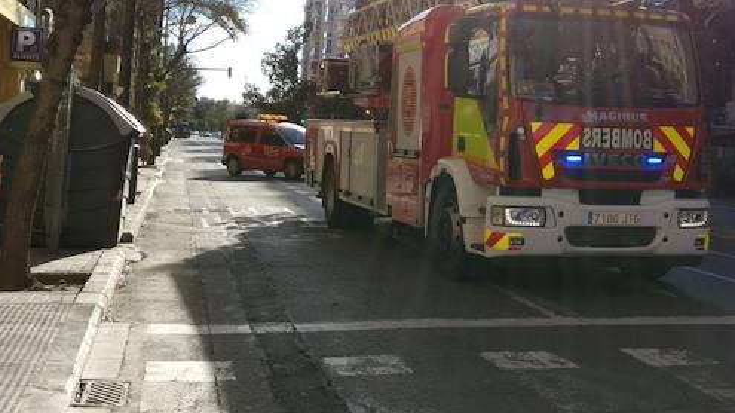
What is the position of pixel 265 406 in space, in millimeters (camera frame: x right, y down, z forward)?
(-535, 1056, 5453)

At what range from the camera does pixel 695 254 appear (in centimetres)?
908

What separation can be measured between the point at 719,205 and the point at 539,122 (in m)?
22.8

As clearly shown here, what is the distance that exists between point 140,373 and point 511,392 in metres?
2.22

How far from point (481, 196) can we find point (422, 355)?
2726mm

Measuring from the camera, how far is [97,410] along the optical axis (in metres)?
5.17

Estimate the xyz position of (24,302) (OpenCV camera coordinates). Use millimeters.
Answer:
(-2426, 673, 7443)

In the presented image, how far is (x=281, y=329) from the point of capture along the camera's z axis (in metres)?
7.60

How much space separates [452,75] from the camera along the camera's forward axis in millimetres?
9473

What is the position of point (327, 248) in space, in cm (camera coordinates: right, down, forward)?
(-50, 53, 1289)

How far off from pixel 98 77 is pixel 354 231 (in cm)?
685

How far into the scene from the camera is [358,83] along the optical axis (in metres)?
14.2

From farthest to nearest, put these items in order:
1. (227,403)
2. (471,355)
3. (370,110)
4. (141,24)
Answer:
(141,24), (370,110), (471,355), (227,403)

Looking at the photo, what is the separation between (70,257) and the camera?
33.7ft

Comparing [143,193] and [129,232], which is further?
[143,193]

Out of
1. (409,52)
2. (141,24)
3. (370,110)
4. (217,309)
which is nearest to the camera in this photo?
(217,309)

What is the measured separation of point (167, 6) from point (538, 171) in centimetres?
3706

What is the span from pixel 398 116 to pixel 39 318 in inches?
217

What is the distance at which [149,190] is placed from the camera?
886 inches

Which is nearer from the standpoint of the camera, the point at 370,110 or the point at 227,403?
the point at 227,403

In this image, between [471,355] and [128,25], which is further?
[128,25]

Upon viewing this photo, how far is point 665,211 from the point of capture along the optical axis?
889 centimetres

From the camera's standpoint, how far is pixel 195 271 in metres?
10.8
